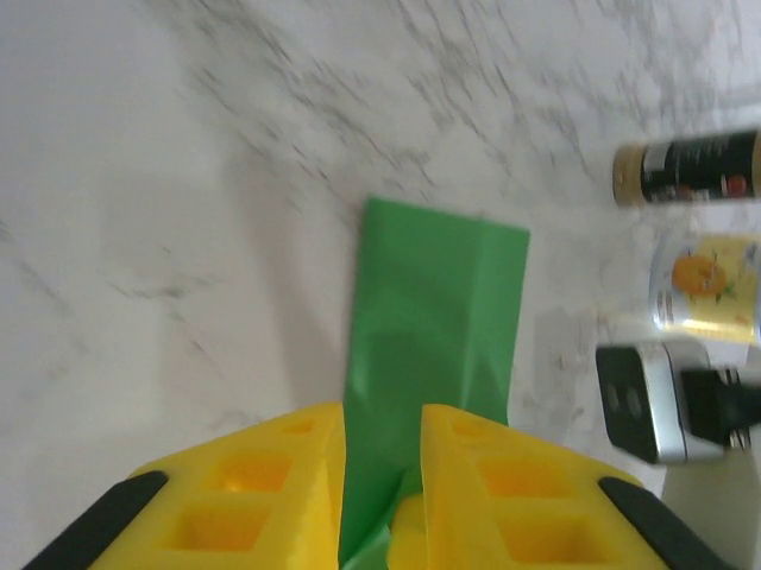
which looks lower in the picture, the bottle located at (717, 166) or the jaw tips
the jaw tips
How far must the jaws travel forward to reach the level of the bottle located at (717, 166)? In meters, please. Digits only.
0.16
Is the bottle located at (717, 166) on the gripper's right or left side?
right
